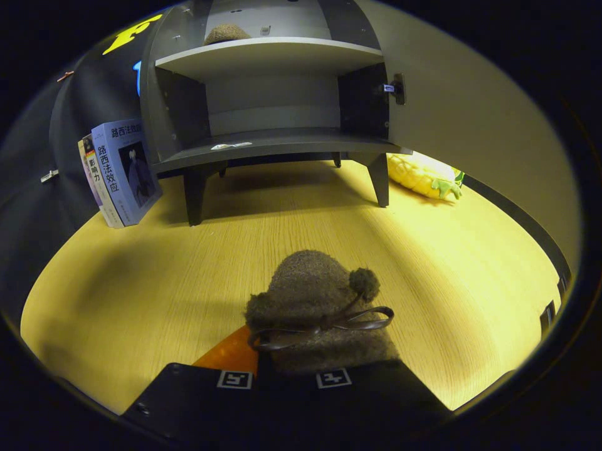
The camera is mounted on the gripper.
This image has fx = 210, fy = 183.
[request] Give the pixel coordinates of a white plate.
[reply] I can't answer that: there isn't a white plate in the photo.
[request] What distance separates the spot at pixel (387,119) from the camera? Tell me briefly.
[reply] Roughly 254 mm from the viewpoint.
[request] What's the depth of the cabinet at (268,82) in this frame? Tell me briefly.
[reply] Approximately 390 mm.
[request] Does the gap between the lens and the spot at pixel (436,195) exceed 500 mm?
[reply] No
